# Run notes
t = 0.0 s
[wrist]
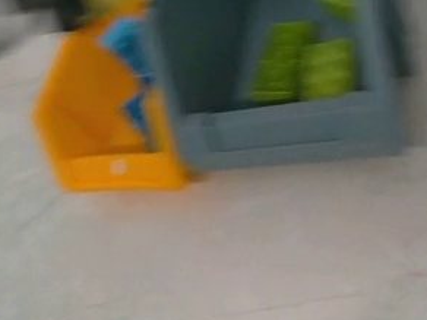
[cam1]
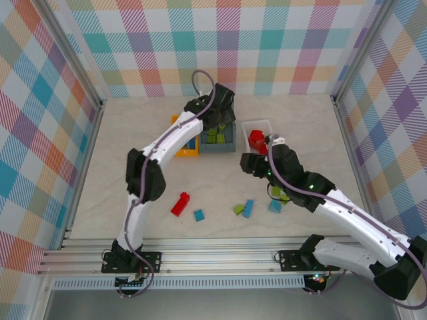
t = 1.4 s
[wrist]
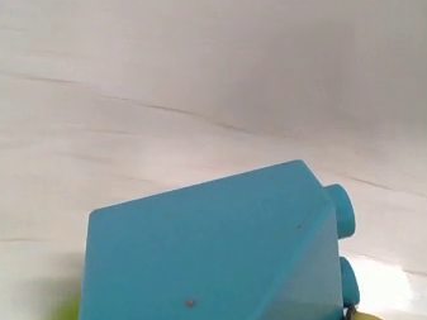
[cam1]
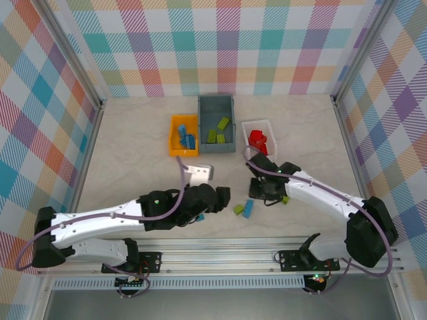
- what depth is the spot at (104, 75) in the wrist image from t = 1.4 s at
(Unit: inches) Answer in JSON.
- {"value_in": 6.5}
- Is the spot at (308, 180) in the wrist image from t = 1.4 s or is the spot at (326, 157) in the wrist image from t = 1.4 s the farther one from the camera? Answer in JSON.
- {"value": "spot at (326, 157) in the wrist image from t = 1.4 s"}
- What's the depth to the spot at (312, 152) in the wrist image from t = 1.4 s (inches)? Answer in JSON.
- {"value_in": 6.2}
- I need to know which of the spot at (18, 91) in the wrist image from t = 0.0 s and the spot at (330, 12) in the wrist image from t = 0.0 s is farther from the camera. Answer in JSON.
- {"value": "spot at (18, 91) in the wrist image from t = 0.0 s"}
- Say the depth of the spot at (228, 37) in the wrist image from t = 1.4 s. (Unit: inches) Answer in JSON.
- {"value_in": 6.1}
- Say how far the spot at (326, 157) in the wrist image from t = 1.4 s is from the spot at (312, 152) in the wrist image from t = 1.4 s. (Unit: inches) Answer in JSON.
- {"value_in": 0.2}
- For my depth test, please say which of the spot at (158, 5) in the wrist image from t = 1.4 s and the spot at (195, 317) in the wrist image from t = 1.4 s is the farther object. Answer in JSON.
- {"value": "spot at (158, 5) in the wrist image from t = 1.4 s"}
